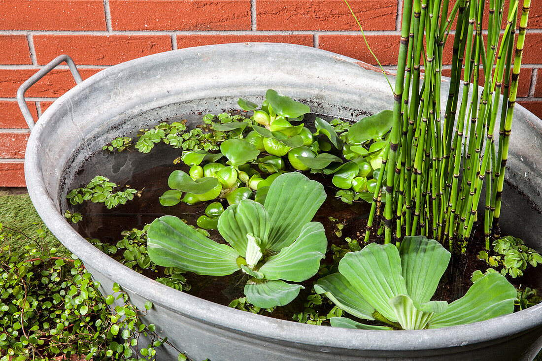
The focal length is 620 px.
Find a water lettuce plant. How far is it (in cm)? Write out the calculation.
Location: (408, 287)
Endpoints: (318, 281), (514, 297)
Span in the image = √((514 - 318)² + (297 - 281)²) = 197 px
Physical span ≈ 20.5 cm
Depth = focal length × physical span / span in the image = 620 × 20.5 / 197 = 64.5 cm
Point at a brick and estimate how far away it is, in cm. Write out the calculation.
Location: (98, 48)
Endpoints: (36, 49), (170, 46)
Span in the image = √((170 - 36)² + (49 - 46)²) = 134 px
Physical span ≈ 23.5 cm
Depth = focal length × physical span / span in the image = 620 × 23.5 / 134 = 108.7 cm
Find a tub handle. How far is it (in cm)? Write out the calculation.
Location: (39, 77)
Endpoints: (20, 108), (69, 57)
Span in the image = √((69 - 20)² + (108 - 57)²) = 71 px
Physical span ≈ 8.8 cm
Depth = focal length × physical span / span in the image = 620 × 8.8 / 71 = 76.8 cm
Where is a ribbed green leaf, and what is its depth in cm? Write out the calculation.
Location: (188, 248)
Endpoints: (148, 233), (238, 269)
Span in the image = √((238 - 148)² + (269 - 233)²) = 97 px
Physical span ≈ 10.5 cm
Depth = focal length × physical span / span in the image = 620 × 10.5 / 97 = 67.1 cm
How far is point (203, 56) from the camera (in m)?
0.916
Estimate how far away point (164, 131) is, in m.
0.883
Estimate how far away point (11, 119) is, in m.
1.176
